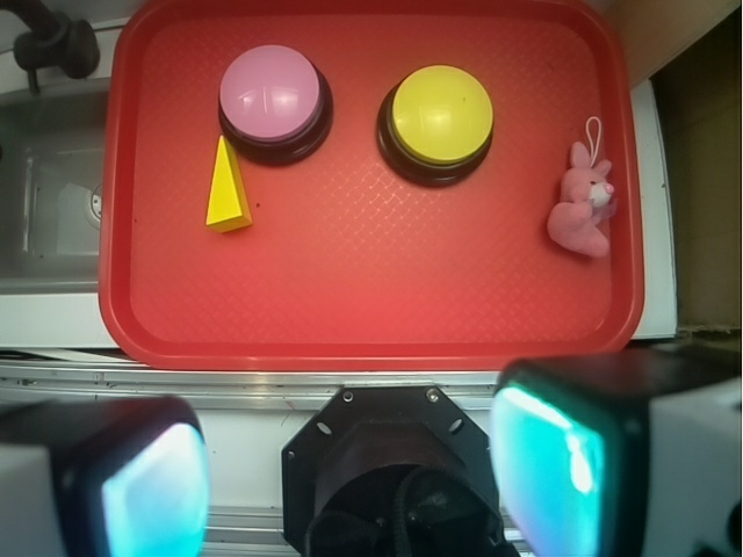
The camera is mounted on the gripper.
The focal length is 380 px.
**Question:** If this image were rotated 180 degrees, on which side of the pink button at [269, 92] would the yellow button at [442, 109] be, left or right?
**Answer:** left

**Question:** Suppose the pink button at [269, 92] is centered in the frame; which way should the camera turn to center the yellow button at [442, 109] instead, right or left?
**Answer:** right

